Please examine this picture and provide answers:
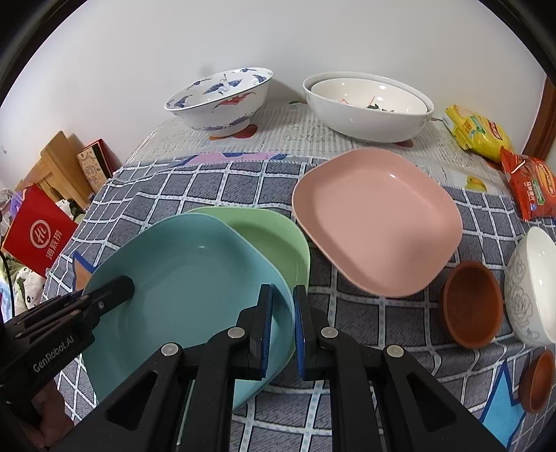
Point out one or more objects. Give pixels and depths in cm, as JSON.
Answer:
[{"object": "green plate", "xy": [275, 229], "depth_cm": 16.9}]

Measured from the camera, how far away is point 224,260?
149mm

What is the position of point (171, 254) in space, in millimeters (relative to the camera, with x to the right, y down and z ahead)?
(-90, 14, 157)

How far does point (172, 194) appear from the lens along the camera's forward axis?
228 mm

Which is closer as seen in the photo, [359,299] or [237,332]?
[237,332]

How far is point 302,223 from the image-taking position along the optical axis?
0.161m

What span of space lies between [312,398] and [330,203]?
163 millimetres

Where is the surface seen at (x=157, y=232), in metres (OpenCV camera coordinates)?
(-0.100, -0.004, 0.151)

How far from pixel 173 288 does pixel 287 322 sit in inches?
3.75

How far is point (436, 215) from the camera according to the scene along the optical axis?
0.550ft

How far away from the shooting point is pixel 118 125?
42.1 cm

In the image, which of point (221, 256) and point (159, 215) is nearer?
point (221, 256)

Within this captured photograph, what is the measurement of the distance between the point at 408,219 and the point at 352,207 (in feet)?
0.186

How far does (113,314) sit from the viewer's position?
0.122 metres

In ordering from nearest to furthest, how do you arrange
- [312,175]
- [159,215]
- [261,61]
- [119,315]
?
[119,315]
[312,175]
[159,215]
[261,61]

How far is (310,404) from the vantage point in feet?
0.368

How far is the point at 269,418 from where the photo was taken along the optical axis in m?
0.111

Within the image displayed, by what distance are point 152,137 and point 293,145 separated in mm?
318
